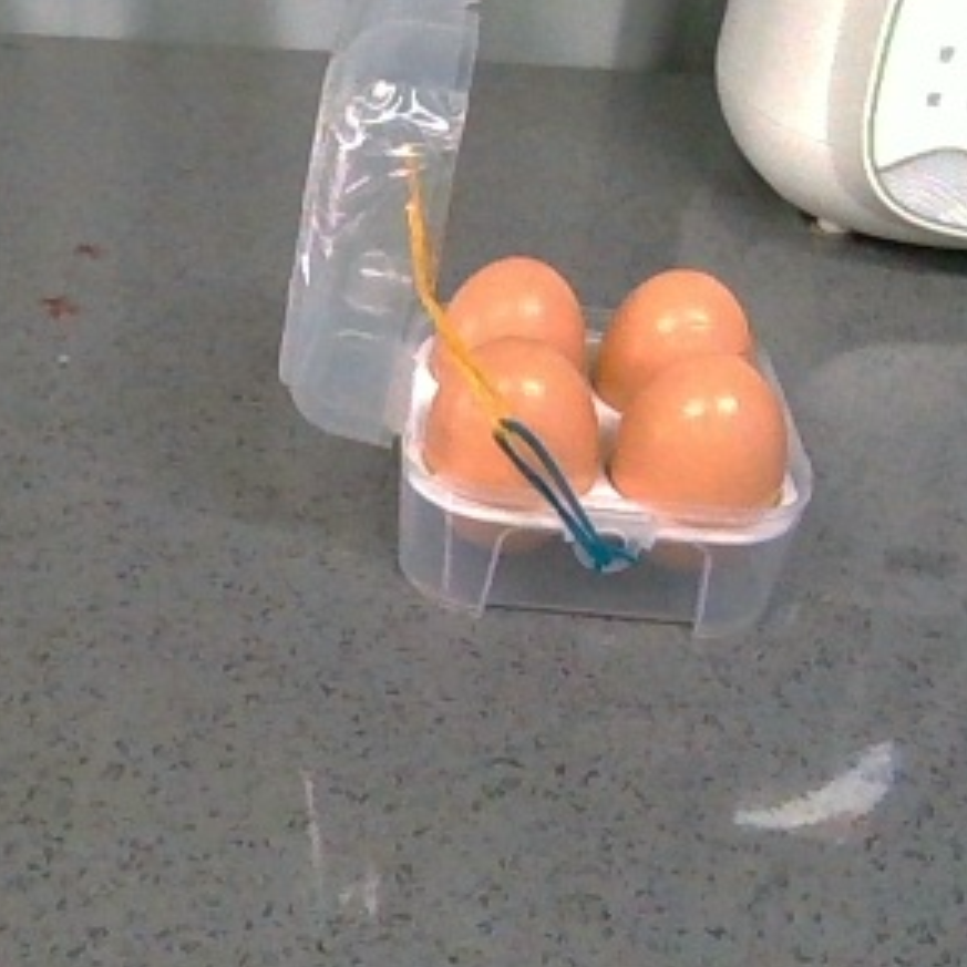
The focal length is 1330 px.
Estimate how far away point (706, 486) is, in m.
0.31
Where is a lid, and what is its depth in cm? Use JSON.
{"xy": [380, 101], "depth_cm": 31.5}
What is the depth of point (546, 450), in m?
0.31
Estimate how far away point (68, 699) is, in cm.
29.8
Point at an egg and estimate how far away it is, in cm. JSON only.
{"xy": [682, 314], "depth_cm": 34.9}
